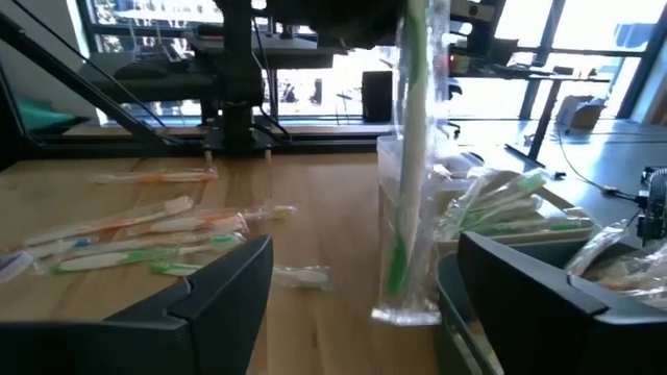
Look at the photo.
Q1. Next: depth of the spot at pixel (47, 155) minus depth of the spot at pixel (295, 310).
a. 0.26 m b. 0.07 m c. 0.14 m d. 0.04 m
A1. a

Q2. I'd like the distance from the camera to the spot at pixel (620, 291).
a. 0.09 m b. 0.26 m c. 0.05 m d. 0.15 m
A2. b

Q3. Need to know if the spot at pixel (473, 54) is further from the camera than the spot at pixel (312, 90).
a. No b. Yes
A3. a

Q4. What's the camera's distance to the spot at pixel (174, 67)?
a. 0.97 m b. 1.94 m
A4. a

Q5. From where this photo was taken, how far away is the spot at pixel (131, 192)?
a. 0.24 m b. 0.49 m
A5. b

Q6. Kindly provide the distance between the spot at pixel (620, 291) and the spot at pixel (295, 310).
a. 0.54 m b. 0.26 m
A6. b

